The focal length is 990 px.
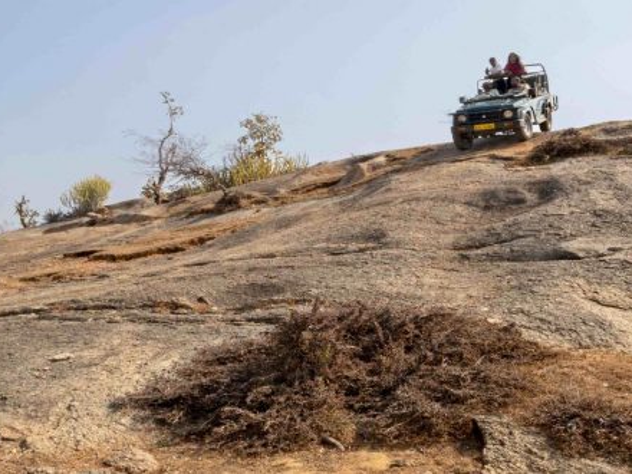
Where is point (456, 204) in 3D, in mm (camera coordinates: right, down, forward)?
(1536, -355, 10748)

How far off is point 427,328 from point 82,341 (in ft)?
8.70

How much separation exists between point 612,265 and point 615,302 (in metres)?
0.78

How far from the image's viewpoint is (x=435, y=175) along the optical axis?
12.6 m

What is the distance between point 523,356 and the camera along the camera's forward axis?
6.25 metres

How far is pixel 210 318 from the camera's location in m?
7.78

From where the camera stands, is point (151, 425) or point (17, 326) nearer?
point (151, 425)

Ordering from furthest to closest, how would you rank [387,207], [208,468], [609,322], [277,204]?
[277,204]
[387,207]
[609,322]
[208,468]

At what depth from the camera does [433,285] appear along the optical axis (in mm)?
8203

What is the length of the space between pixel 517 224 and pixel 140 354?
4229mm

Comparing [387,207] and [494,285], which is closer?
[494,285]

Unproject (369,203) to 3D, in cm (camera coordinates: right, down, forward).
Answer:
(65, -40, 1180)

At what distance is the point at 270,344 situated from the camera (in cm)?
636

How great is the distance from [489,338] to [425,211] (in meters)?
4.36

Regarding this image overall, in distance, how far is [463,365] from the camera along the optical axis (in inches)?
235

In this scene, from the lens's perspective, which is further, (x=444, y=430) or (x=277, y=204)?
(x=277, y=204)

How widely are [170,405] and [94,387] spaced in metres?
0.62

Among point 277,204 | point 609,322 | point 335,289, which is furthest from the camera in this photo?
point 277,204

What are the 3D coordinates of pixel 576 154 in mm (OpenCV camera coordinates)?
(3351, -1063, 12525)

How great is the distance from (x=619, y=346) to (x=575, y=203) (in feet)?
11.6

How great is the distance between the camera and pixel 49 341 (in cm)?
743

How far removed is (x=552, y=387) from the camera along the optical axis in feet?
18.7

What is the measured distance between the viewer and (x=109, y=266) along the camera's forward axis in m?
11.6
